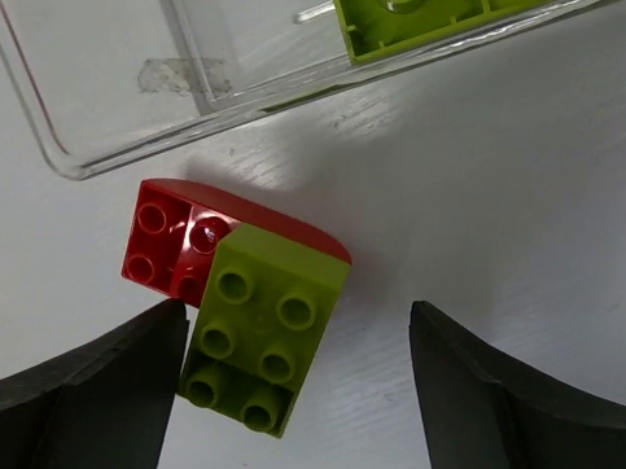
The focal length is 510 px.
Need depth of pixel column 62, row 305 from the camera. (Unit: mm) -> 183mm, roughly.
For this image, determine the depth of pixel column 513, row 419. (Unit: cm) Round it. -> It's roughly 7cm from the lens.
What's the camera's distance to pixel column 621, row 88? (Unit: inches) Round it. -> Close to 5in.
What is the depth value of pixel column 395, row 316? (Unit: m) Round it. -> The camera is 0.16m from pixel column 395, row 316.
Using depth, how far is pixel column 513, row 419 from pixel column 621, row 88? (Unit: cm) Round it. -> I get 10cm.
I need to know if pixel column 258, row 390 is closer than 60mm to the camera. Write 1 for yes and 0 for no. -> 0
